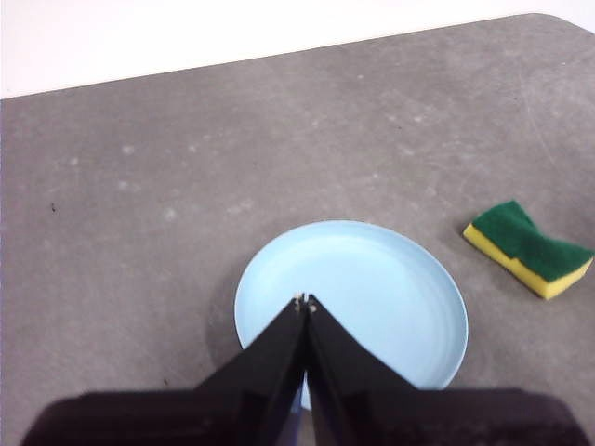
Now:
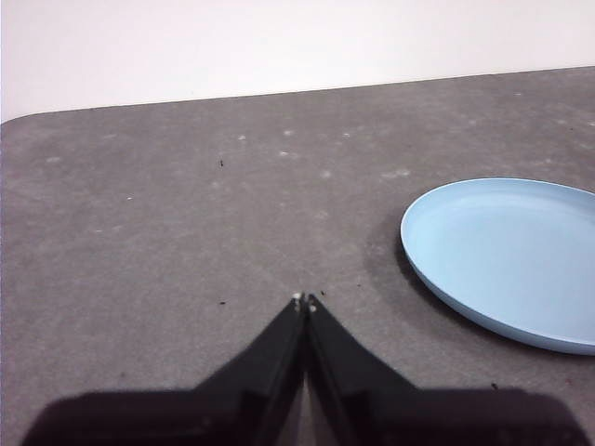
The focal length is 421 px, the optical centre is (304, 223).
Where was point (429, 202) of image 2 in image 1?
[264, 259]
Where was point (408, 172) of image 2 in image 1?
[252, 203]
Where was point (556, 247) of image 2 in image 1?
[366, 292]
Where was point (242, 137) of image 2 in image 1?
[74, 162]
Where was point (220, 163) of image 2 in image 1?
[51, 206]
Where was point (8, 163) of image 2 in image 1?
out of view
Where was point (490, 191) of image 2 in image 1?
[318, 235]
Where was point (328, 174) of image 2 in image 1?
[172, 213]
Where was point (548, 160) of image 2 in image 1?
[375, 174]
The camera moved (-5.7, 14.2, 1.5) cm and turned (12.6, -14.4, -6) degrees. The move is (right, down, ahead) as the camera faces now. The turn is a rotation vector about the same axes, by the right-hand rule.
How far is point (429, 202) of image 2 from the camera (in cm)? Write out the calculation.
Same point in image 1: (264, 259)
Lens distortion: small
Without the rotation = (264, 259) rotated by (-12.6, 14.4, 6) degrees = (362, 358)
Disparity in y = 358 - 202 = 156 px
Pixels from centre = 358 - 223 = 135 px
Depth = (focal length * move down - pixels from centre * move ahead) / disparity = (421 * 14.2 - 135 * 1.5) / 156 = (5978.2 - 202.5) / 156 = 5775.7 / 156 = 37.0 cm
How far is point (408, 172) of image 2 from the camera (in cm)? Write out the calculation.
Same point in image 1: (252, 203)
Lens distortion: small
Without the rotation = (252, 203) rotated by (-12.6, 14.4, 6) degrees = (356, 297)
Disparity in y = 297 - 172 = 125 px
Pixels from centre = 297 - 223 = 74 px
Depth = (focal length * move down - pixels from centre * move ahead) / disparity = (421 * 14.2 - 74 * 1.5) / 125 = (5978.2 - 111) / 125 = 5867.2 / 125 = 46.9 cm
